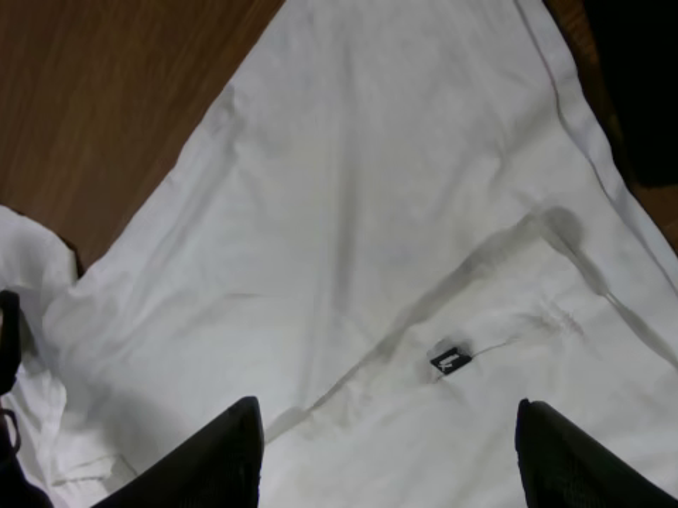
(1) distance left right from fingers to the white fabric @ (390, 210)?
Solution: 0.005 m to the left
(2) By how much should the gripper move forward to bring its tips level with the white fabric?
(A) 0.078 m
(B) 0.144 m
(C) 0.493 m
(D) 0.267 m
Solution: B
